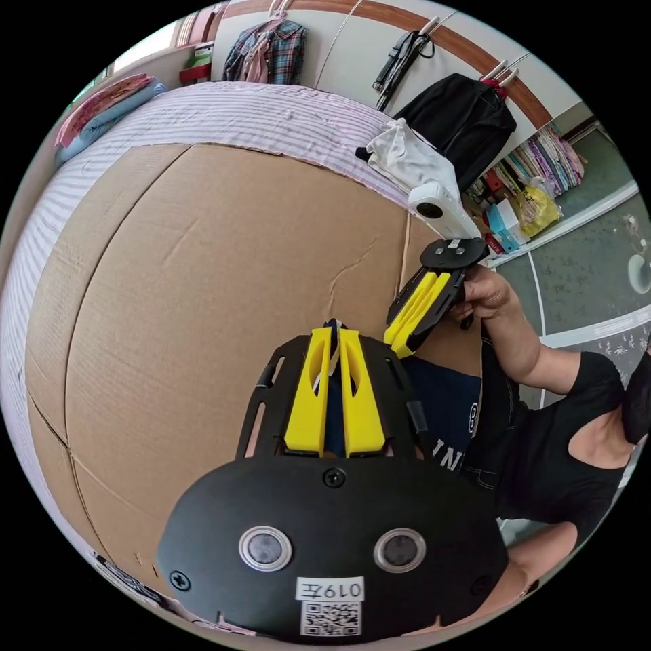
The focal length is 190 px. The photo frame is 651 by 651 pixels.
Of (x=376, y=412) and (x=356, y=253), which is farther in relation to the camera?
(x=356, y=253)

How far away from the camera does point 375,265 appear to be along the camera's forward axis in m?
0.31

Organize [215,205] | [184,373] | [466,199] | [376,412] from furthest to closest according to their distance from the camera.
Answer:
[466,199] > [215,205] > [184,373] > [376,412]

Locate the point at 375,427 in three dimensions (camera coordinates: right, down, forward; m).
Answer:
(0.018, 0.037, 0.067)

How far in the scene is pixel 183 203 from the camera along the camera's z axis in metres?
0.23

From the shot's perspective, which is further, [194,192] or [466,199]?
[466,199]

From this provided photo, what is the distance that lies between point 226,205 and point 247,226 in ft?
0.21

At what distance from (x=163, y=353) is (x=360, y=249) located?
340mm

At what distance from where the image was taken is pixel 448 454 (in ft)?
0.75

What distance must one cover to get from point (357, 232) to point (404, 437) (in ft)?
1.08

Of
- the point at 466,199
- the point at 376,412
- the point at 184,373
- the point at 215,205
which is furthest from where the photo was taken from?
the point at 466,199

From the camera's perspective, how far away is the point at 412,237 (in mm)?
359

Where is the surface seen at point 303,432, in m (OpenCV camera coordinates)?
(-0.010, 0.038, 0.065)

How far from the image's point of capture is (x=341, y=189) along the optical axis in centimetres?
32.0

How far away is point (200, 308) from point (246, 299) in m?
0.07

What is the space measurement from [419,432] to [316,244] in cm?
28.7

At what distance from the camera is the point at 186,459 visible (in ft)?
0.58

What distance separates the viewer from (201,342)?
0.704 ft

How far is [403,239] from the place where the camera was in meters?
0.35

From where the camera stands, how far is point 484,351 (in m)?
0.39

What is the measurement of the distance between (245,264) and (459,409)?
397mm

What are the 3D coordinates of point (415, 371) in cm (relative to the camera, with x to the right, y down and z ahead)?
(12.5, 5.9, 25.6)

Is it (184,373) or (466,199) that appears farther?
(466,199)
